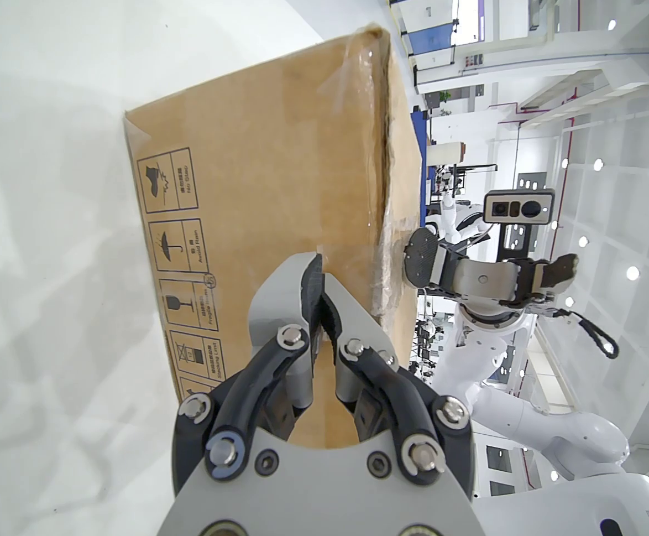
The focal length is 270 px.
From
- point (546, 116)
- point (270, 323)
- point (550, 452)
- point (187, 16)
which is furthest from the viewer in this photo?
point (546, 116)

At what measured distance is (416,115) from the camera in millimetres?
984

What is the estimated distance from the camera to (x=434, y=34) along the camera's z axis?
4.959m

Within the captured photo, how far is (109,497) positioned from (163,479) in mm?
41

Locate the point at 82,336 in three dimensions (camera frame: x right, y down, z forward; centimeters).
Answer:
(-13.6, 3.8, 13.8)

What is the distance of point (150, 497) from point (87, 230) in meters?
0.186

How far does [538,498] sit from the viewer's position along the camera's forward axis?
1.225 ft

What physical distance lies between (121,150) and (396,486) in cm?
21.3

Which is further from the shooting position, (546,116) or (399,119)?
(546,116)

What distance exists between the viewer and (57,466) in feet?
0.396

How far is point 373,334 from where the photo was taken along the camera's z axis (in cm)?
9.4

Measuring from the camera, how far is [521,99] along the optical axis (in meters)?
6.215

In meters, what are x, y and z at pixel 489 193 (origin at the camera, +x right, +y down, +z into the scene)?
(0.190, -0.086, 0.305)

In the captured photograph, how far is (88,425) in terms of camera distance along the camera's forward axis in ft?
0.450

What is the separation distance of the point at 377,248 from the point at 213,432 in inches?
3.44

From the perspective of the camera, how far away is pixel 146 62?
0.561 feet

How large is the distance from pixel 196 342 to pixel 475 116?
27.255ft

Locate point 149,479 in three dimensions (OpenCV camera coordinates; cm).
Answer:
(-12.4, 14.9, 16.9)

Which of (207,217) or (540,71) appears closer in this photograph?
(207,217)

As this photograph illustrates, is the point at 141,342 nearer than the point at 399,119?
No

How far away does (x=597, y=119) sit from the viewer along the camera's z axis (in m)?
5.005

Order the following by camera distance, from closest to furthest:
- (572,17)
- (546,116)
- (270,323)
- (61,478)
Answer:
(270,323) → (61,478) → (572,17) → (546,116)

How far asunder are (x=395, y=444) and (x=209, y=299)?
0.132m
